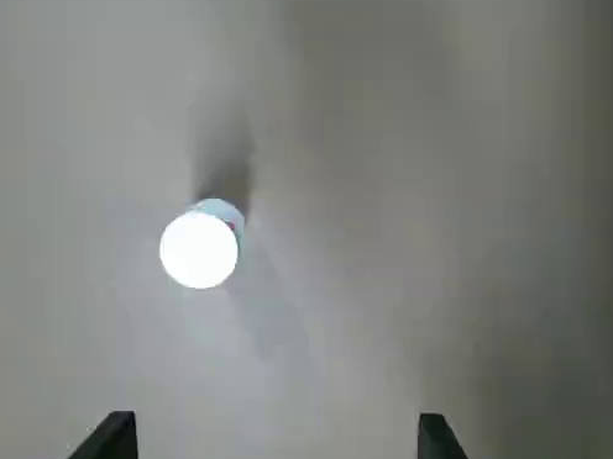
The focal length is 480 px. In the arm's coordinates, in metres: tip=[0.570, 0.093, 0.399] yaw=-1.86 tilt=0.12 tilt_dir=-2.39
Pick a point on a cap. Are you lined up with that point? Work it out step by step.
Cap: at (202, 249)
Where the gripper would land: (269, 244)
Offset right in the picture: about -0.053 m
Offset up in the picture: about 0.023 m
Picture right, in the arm's axes = (cos(yaw), sin(yaw)) = (cos(-1.86), sin(-1.86)) = (-0.285, -0.958)
Picture up, in the arm's axes = (-sin(yaw), cos(yaw)) = (0.958, -0.285)
Move = offset right * picture right + offset up * picture up = -0.053 * (-0.285, -0.958) + 0.023 * (0.958, -0.285) = (0.037, 0.044) m
Goal = tip + move = (0.570, 0.093) + (0.037, 0.044) = (0.607, 0.137) m
Distance to move = sqrt(0.037^2 + 0.044^2) = 0.057 m
Lined up (within 0.02 m)? 0.057 >= 0.02, so no
